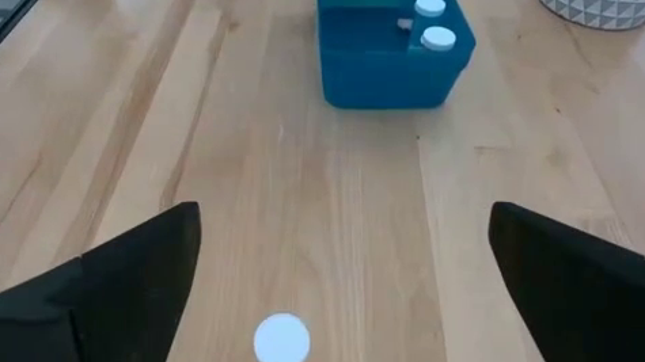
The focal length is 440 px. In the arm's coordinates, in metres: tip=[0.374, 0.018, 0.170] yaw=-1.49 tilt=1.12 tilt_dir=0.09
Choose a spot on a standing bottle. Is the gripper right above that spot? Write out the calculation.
Standing bottle: pixel (281, 345)
Where the gripper would land: below the picture
Offset right in the picture ≈ -0.021 m
Offset up in the picture ≈ 0.009 m
Picture right, in the arm's axes = (cos(yaw), sin(yaw)) = (cos(-1.49), sin(-1.49)) = (0.081, -0.997)
Picture up, in the arm's axes = (-sin(yaw), cos(yaw)) = (0.997, 0.081)
Move = offset right × picture right + offset up × picture up = -0.021 × (0.081, -0.997) + 0.009 × (0.997, 0.081) = (0.007, 0.022) m
New position = tip + move = (0.374, 0.018) + (0.007, 0.022) = (0.381, 0.040) m
Length of the move = √(0.007² + 0.022²) = 0.023 m
Lined up (within 0.02 m)? 0.023 ≥ 0.02, so no
